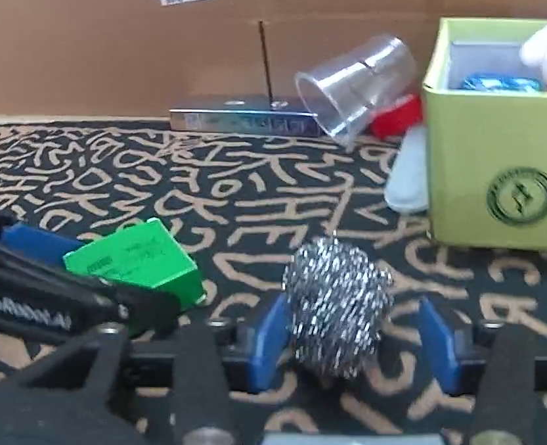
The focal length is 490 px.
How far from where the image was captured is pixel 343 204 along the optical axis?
0.30m

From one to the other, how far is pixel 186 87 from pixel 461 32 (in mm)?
267

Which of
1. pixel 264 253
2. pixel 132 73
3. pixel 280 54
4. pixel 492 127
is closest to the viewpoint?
pixel 492 127

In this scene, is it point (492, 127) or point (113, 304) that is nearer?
point (113, 304)

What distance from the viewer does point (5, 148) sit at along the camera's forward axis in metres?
0.47

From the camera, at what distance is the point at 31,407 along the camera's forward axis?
63 millimetres

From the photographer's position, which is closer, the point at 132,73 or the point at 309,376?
the point at 309,376

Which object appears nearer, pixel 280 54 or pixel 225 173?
pixel 225 173

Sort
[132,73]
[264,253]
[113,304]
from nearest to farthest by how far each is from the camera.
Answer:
[113,304] < [264,253] < [132,73]

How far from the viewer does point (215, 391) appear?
72 millimetres

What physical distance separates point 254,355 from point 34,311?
0.286 ft

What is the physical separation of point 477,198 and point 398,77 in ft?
0.50

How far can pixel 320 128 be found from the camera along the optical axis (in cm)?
38.7

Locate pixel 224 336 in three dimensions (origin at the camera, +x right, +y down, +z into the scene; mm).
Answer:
(-10, 23, 96)

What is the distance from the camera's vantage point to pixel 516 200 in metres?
0.22

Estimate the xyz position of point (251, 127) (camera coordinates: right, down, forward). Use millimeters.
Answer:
(-19, -81, 413)

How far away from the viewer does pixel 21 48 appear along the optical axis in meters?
0.52

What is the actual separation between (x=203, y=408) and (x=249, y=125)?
36.2 cm

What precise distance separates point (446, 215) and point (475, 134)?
49 mm

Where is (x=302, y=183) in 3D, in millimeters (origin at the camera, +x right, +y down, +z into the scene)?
(19, -26, 326)

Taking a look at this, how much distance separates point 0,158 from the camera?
0.45 meters

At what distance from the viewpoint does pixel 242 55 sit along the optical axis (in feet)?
1.38

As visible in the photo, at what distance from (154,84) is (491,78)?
0.33m
